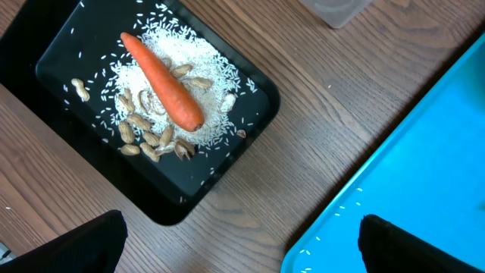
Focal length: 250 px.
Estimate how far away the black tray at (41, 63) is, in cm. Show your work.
Real size ≈ 18.9 cm
Edge pixels: (72, 146), (191, 14)
Size in pixels = √((191 - 72)² + (146 - 14)²) = 178 px
Distance from the camera = focal length × real size / size in pixels = 250 × 18.9 / 178 = 26.5 cm
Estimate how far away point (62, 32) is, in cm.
28.2
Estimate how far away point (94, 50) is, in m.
0.28
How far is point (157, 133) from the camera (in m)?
0.28
